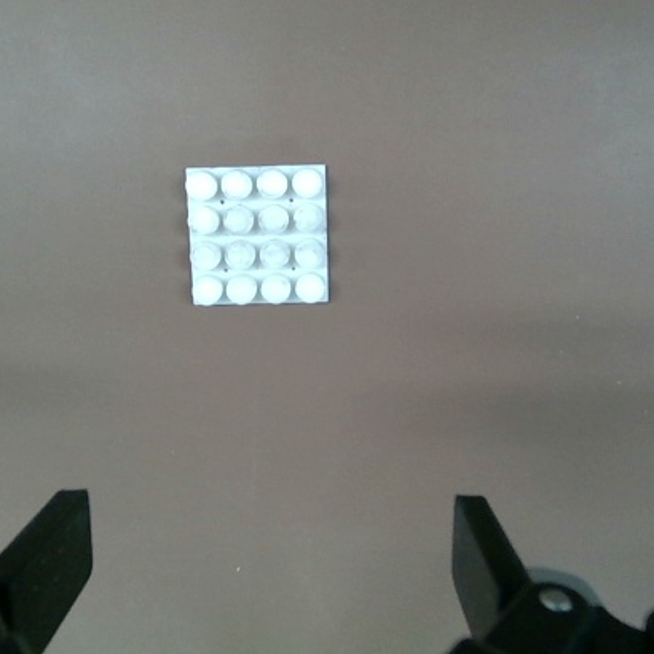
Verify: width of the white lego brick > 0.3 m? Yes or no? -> No.
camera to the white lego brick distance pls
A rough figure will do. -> 0.57 m.
